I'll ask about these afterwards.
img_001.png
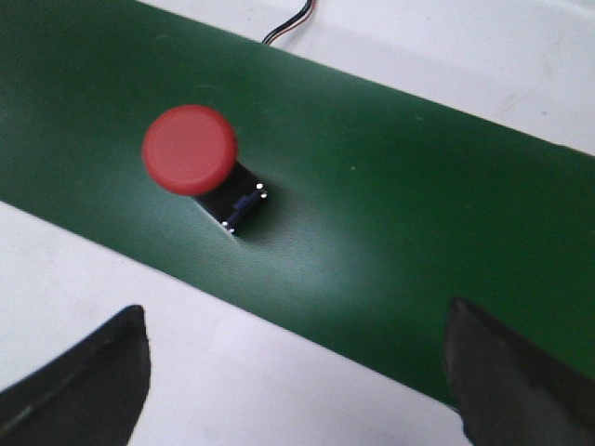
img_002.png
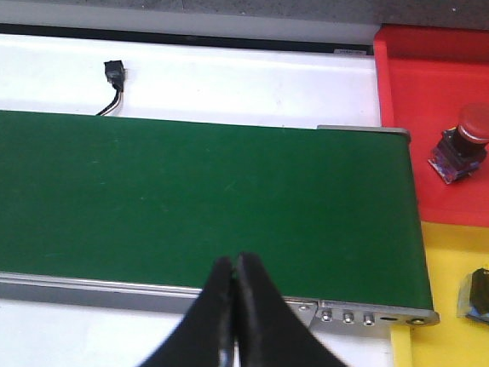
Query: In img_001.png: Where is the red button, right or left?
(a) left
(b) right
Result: a
